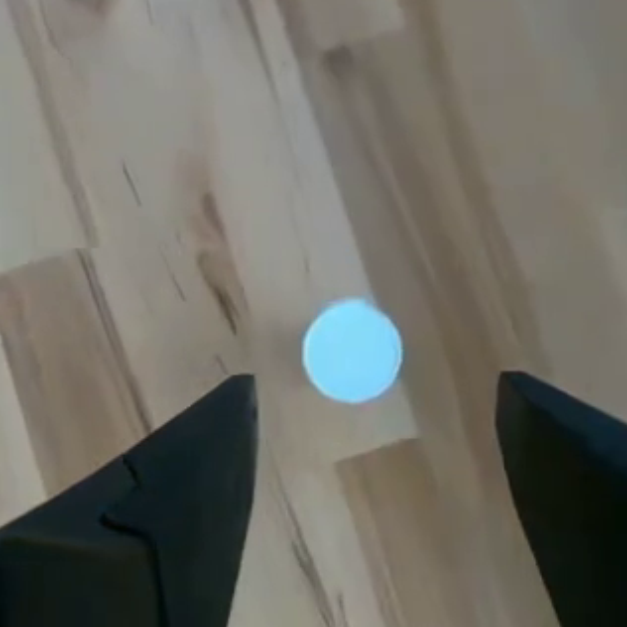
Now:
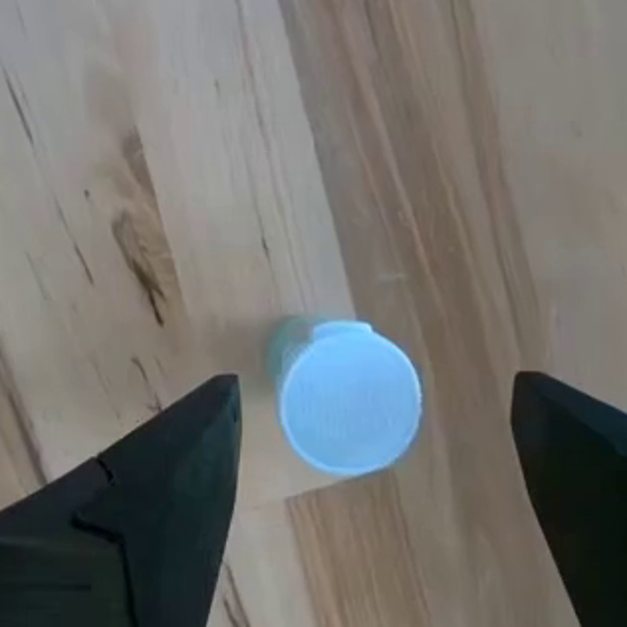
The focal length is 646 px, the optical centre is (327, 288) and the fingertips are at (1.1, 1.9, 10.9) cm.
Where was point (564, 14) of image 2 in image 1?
[526, 73]
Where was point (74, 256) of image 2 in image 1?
[171, 283]
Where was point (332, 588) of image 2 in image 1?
[379, 540]
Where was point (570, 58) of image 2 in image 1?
[535, 106]
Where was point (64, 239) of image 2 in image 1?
[164, 271]
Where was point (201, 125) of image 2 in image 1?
[256, 185]
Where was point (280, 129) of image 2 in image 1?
[312, 181]
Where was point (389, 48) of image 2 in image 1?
[390, 116]
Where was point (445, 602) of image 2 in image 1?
[474, 554]
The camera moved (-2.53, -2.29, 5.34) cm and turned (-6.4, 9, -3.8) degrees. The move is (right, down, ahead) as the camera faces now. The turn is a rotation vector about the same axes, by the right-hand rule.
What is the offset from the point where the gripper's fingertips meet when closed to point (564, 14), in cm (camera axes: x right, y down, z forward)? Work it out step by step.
Match in image 1: (526, 73)
Lens distortion: small
With the camera's turn undone = (526, 73) rotated by (6.4, -9, 3.8) degrees = (441, 10)
Disparity in x = 441 - 564 = -123 px
Pixels from centre = 441 - 327 = 114 px
Depth = (focal length * move right - pixels from centre * move ahead) / disparity = (646 * (-2.53) - 114 * 5.34) / (-123) = (-1634.38 - 608.76) / (-123) = -2243.14 / (-123) = 18.2 cm
Right of the camera = (x - centre x) * depth / focal length = (564 - 327) * 18.2 / 646 = 6.7 cm
Down from the camera = (y - centre y) * depth / focal length = (14 - 288) * 18.2 / 646 = -7.7 cm
From the fingertips = (right, down, depth) - fingertips = (6.7, -7.7, 18.2) - (1.1, 1.9, 10.9) = (5.6, -9.6, 7.3) cm
Would closing now pinch that exact spot? no
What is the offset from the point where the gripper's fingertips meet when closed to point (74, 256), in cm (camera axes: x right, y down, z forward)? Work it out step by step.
Match in image 1: (171, 283)
Lens distortion: small
With the camera's turn undone = (171, 283) rotated by (6.4, -9, 3.8) degrees = (60, 194)
Disparity in y = 194 - 256 = -62 px
Pixels from centre = 194 - 288 = -94 px
Depth = (focal length * move down - pixels from centre * move ahead) / disparity = (646 * (-2.29) - (-94) * 5.34) / (-62) = (-1479.34 - (-501.96)) / (-62) = -977.38 / (-62) = 15.8 cm
Right of the camera = (x - centre x) * depth / focal length = (74 - 327) * 15.8 / 646 = -6.2 cm
Down from the camera = (y - centre y) * depth / focal length = (256 - 288) * 15.8 / 646 = -0.8 cm
From the fingertips = (right, down, depth) - fingertips = (-6.2, -0.8, 15.8) - (1.1, 1.9, 10.9) = (-7.3, -2.7, 4.9) cm
Would closing now pinch that exact spot? no
